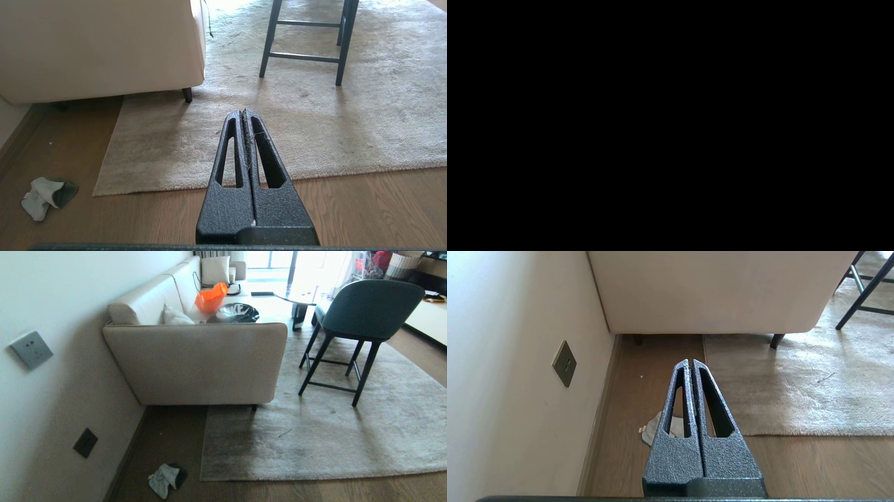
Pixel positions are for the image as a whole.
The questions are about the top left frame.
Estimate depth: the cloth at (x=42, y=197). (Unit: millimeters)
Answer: approximately 778 mm
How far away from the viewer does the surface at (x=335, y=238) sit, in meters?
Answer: approximately 0.660 m
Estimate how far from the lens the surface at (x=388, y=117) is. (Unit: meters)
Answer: approximately 0.927 m
